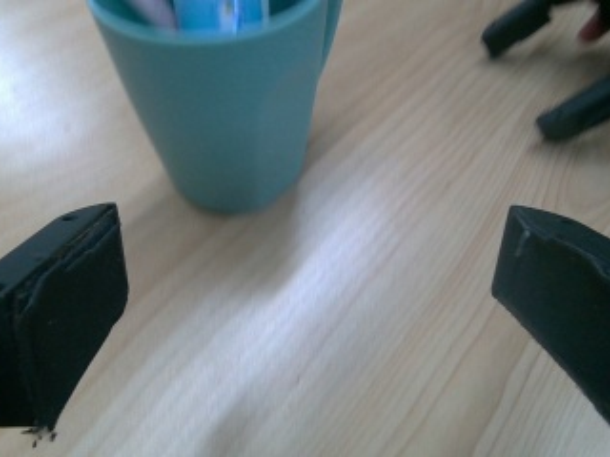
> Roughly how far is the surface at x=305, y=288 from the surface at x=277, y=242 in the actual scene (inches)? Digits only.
1.1
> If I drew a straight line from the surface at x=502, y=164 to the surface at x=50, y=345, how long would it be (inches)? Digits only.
9.1
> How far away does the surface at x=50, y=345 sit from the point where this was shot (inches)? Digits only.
2.6
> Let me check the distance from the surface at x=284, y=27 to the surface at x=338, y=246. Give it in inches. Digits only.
4.0
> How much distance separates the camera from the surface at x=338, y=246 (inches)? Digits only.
7.9
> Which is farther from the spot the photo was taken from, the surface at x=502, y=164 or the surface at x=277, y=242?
surface at x=502, y=164
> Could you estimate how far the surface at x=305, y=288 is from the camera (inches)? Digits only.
7.4
